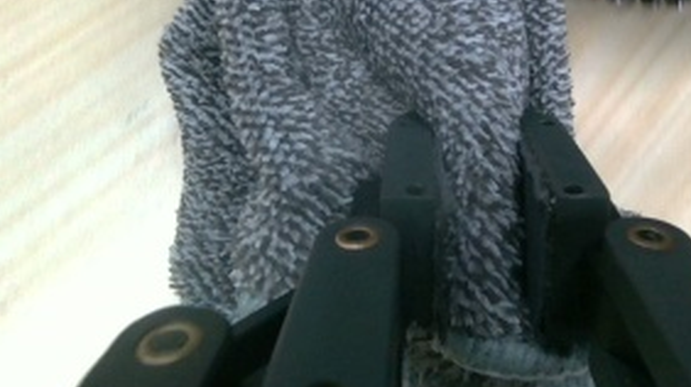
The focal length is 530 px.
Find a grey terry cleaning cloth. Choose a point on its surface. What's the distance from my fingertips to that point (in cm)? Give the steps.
Where the fingertips would meet: pixel (464, 155), depth ≈ 11.4 cm
Grey terry cleaning cloth: pixel (373, 8), depth ≈ 8.9 cm
Ahead = object depth - fingertip depth = 8.9 - 11.4 = -2.5 cm
Right of the fingertips ≈ -1.7 cm
Down from the fingertips ≈ -2.6 cm
Total distance = sqrt(ahead^2 + right^2 + down^2) = sqrt((-2.5)^2 + (-1.7)^2 + (-2.6)^2) = 4.0 cm
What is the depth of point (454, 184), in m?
0.082
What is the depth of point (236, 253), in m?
0.088
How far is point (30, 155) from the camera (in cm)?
12.2
